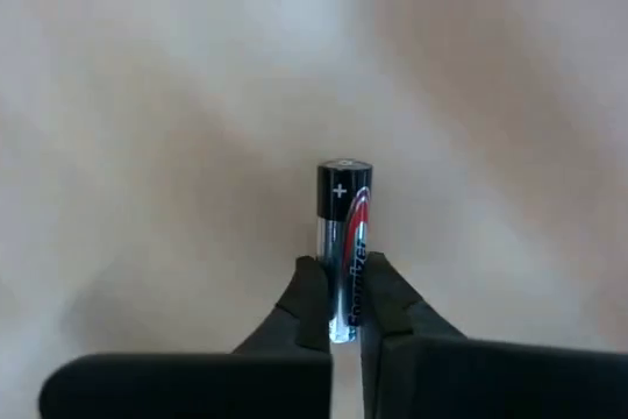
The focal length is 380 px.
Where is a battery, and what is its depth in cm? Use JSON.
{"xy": [344, 174], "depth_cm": 9.6}
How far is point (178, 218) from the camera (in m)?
0.114
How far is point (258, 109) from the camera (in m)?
0.107
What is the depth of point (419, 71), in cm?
10.5
